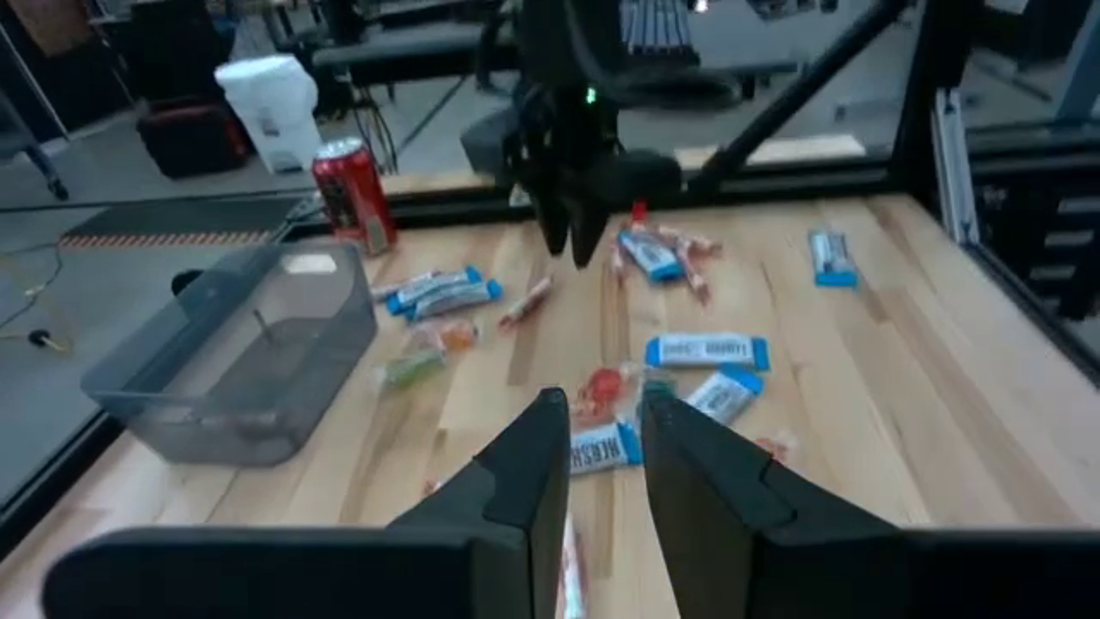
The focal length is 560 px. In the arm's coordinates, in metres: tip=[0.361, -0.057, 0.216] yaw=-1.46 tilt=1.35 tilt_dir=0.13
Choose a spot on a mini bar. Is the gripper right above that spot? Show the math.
Mini bar: pixel (598, 451)
Spot straight below the gripper: below the picture
Offset right in the picture ≈ 0.000 m
Offset up in the picture ≈ 0.177 m
Picture right, in the arm's axes = (cos(yaw), sin(yaw)) = (cos(-1.46), sin(-1.46)) = (0.111, -0.994)
Picture up, in the arm's axes = (-sin(yaw), cos(yaw)) = (0.994, 0.111)
Move = offset right × picture right + offset up × picture up = 0.000 × (0.111, -0.994) + 0.177 × (0.994, 0.111) = (0.176, 0.020) m
New position = tip + move = (0.361, -0.057) + (0.176, 0.020) = (0.537, -0.037) m
Distance to move = √(0.176² + 0.020²) = 0.177 m
Lined up (within 0.02 m)? 0.177 ≥ 0.02, so no
